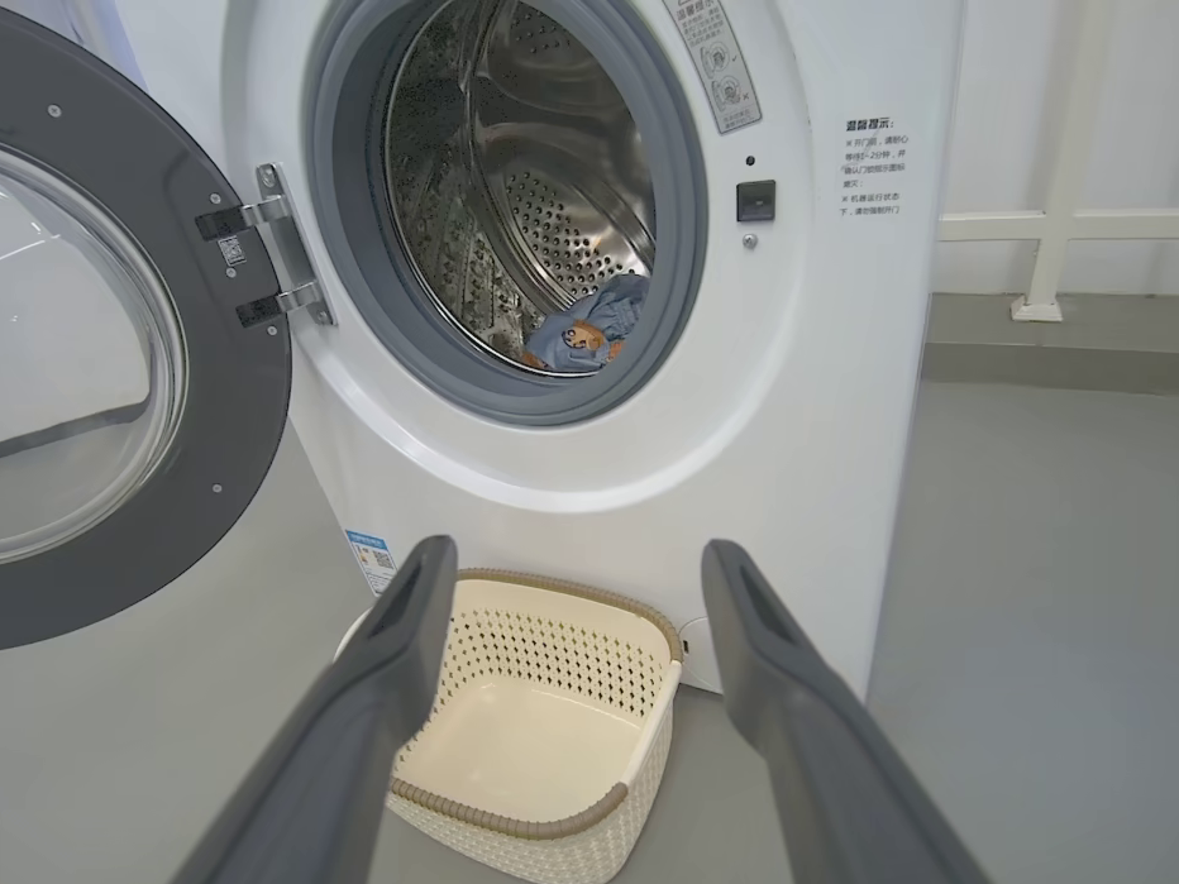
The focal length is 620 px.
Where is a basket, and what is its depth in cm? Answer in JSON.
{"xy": [535, 756], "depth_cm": 56.7}
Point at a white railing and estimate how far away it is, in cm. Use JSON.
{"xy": [1058, 225], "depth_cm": 86.5}
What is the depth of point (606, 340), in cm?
57.5
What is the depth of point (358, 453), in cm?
61.5
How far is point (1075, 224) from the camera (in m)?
0.86
